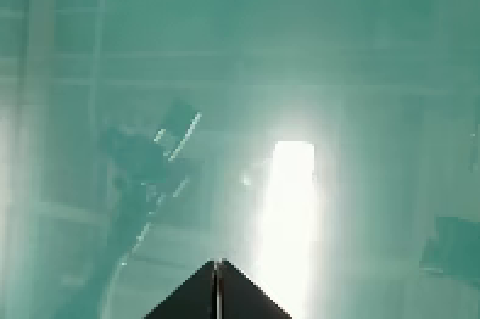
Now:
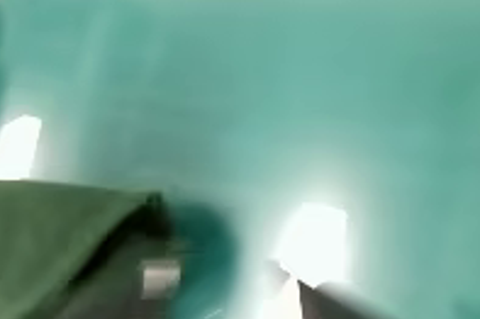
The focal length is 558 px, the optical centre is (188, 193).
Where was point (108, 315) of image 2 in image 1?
on the gripper
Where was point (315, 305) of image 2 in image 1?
on the gripper
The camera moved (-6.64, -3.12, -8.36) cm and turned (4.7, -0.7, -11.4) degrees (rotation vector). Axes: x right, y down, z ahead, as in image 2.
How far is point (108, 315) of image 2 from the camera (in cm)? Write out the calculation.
In image 1: it moves with the camera, so can't triangulate
Estimated depth ≈ 12.6 cm
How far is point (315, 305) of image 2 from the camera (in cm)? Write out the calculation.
In image 1: it moves with the camera, so can't triangulate
Estimated depth ≈ 13.3 cm
